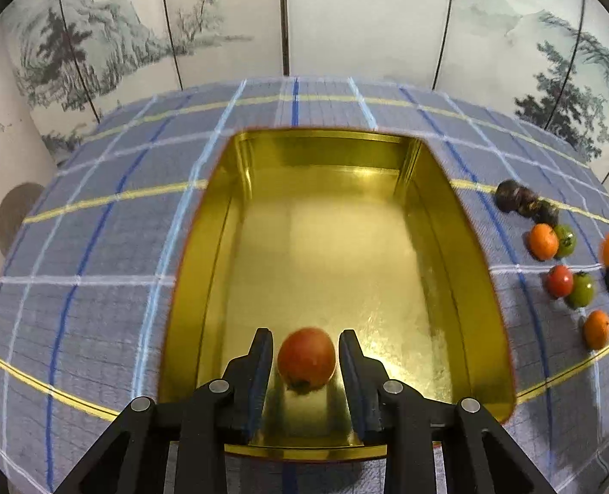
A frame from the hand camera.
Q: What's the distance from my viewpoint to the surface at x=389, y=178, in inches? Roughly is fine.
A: 10 inches
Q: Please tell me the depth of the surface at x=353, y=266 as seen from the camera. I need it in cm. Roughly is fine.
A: 19 centimetres
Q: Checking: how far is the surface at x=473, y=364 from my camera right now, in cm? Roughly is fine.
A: 13 centimetres
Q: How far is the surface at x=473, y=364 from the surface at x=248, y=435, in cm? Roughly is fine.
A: 15 centimetres
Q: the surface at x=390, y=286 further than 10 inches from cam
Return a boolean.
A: false
